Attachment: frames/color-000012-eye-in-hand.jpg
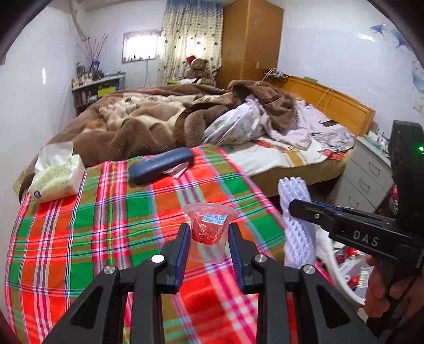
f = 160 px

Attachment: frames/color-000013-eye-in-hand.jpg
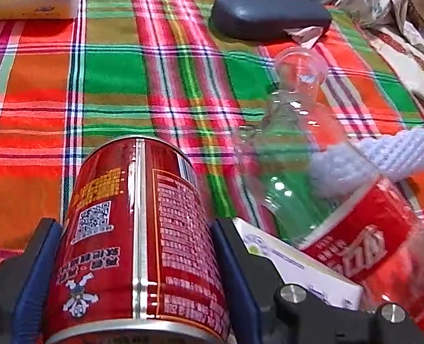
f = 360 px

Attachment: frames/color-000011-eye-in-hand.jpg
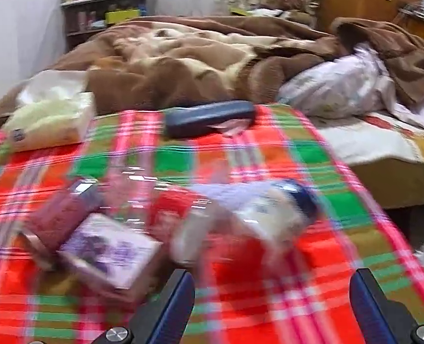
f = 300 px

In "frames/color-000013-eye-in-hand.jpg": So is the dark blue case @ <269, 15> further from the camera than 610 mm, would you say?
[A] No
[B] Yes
[A]

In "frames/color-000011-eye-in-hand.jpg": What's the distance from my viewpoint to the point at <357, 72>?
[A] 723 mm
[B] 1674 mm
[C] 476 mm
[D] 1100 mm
[A]

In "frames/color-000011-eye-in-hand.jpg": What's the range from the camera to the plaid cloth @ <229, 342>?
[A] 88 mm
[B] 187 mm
[B]

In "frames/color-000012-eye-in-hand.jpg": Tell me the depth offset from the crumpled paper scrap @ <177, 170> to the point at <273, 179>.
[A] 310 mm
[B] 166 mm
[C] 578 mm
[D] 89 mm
[A]

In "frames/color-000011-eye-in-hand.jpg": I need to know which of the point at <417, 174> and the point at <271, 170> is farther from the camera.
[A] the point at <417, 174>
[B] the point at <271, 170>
[A]

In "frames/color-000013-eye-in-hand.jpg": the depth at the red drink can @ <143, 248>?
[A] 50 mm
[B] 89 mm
[B]

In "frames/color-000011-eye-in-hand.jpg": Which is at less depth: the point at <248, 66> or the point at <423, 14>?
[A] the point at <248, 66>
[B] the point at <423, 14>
[A]

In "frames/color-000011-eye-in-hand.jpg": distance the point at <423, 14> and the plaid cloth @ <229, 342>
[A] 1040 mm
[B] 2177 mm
[B]

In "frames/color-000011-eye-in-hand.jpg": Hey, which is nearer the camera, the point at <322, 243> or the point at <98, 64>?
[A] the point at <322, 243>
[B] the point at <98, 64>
[A]

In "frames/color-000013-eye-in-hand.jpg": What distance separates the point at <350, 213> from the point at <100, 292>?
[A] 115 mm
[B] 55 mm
[A]

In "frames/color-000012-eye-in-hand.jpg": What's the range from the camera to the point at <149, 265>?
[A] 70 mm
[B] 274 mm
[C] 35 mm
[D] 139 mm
[A]

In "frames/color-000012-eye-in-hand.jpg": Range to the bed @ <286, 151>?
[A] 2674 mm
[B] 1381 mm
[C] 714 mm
[C]

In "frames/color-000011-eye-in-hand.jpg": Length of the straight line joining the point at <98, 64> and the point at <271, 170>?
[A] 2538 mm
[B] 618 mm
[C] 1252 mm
[B]

